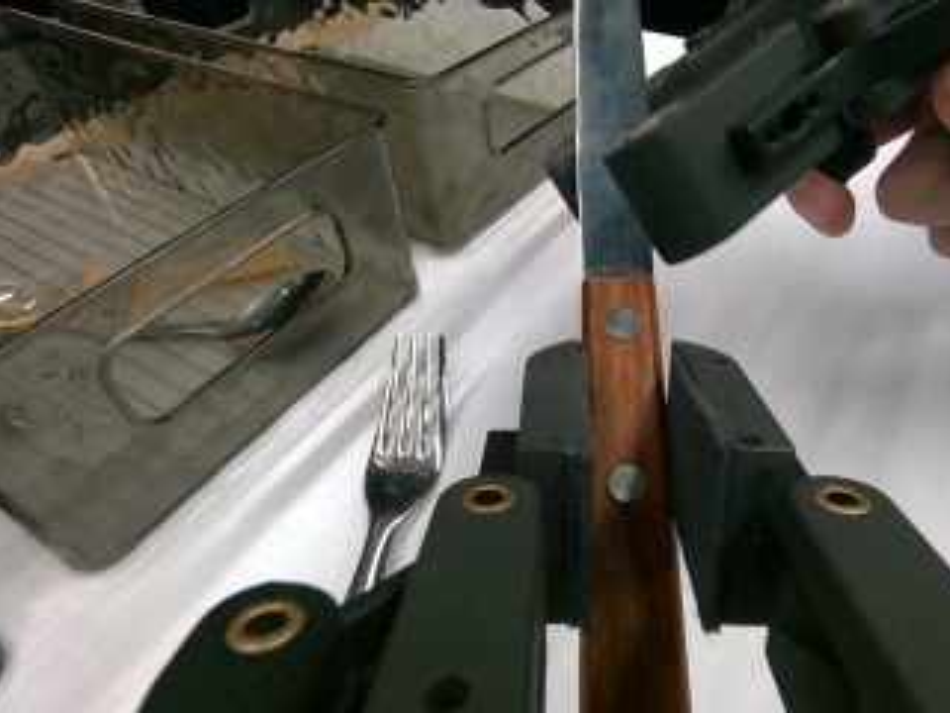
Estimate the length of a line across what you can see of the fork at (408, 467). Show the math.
Physical size: about 2.5 cm
Endpoints: (368, 459), (441, 474)
Size in pixels = sqrt((441 - 368)^2 + (474 - 459)^2) = 75 px
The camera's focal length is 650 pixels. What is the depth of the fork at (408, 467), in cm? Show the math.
Distance from the camera = focal length * physical size / size in pixels = 650 * 2.5 / 75 = 21.7 cm
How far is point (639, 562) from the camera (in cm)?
8.4
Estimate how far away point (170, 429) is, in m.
0.187
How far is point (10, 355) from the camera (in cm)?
14.2
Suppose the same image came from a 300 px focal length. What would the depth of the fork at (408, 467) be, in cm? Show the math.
Distance from the camera = focal length * physical size / size in pixels = 300 * 2.5 / 75 = 10.0 cm
